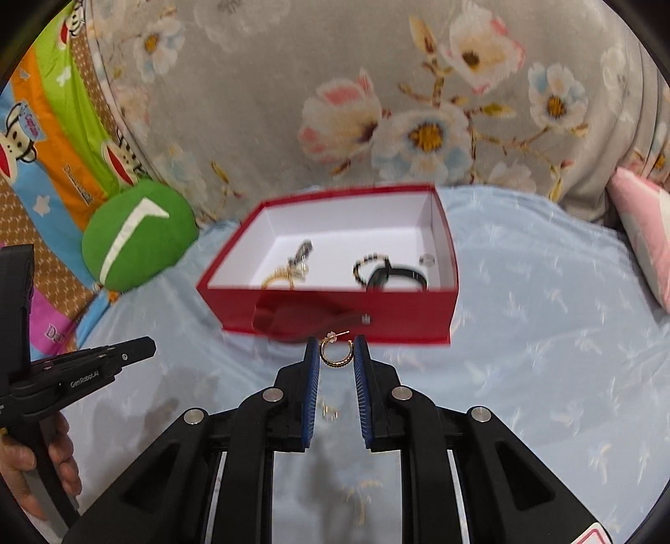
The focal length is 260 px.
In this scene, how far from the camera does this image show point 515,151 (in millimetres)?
404

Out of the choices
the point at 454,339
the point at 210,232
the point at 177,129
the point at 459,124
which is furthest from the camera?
the point at 210,232

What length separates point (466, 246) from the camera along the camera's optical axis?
418 mm

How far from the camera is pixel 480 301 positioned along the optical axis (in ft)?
1.069

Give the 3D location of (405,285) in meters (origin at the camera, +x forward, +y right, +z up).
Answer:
(0.364, 0.098, -0.006)

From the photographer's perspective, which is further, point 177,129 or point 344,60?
point 177,129

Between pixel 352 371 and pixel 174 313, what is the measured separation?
364mm

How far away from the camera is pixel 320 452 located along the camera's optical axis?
214 mm

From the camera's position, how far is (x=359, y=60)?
1.088 ft

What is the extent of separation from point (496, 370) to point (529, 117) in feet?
1.588

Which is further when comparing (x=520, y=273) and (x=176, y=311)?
(x=176, y=311)

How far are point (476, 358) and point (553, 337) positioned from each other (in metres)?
0.125

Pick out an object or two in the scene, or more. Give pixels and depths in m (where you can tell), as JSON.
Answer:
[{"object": "gold bracelet", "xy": [284, 274]}, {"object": "red box", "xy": [335, 312], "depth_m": 0.286}, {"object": "black band", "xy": [401, 278]}, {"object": "gold hoop earring", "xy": [336, 354]}, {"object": "grey floral fabric", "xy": [376, 105], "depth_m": 0.404}, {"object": "black beaded bracelet", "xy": [370, 266]}]

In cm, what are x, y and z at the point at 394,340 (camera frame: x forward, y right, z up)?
(30.5, 7.0, -7.1)

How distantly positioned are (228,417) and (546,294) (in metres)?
0.427

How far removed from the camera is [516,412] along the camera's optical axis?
19.6 centimetres

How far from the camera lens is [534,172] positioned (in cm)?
42.0

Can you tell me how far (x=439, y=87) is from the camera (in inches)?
13.69
